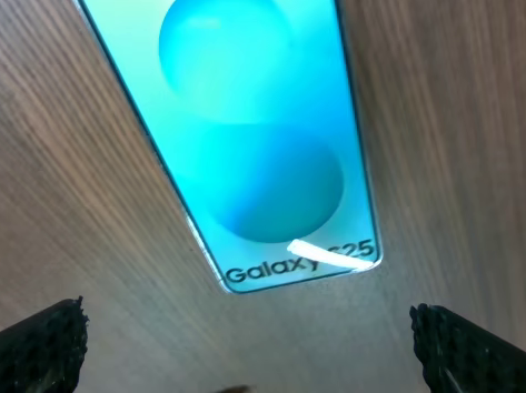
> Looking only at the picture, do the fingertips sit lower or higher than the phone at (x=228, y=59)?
lower
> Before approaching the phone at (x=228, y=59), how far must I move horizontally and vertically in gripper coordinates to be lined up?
0.8cm left, 6.1cm up
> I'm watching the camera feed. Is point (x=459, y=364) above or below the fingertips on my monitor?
below
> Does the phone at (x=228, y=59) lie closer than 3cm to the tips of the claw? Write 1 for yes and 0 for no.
0
